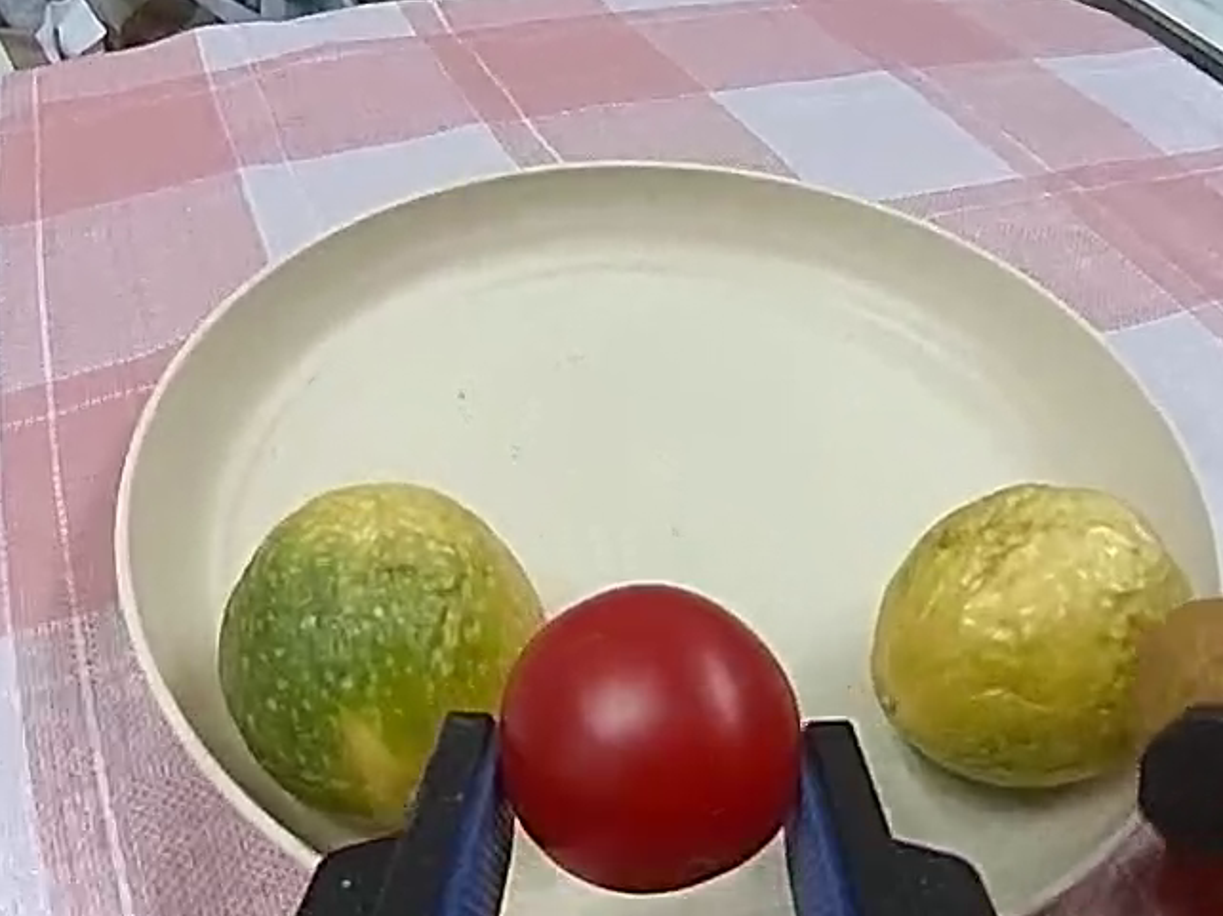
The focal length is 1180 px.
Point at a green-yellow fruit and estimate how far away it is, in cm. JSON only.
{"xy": [376, 646], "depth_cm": 14.2}
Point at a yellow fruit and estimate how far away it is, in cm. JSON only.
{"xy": [1023, 637], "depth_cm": 15.5}
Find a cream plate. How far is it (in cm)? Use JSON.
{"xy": [681, 322], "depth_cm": 26.2}
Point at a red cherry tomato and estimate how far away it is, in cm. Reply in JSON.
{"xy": [652, 732], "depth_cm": 10.6}
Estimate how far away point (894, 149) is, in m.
0.35
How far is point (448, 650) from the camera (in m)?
0.14
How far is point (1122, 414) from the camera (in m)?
0.23
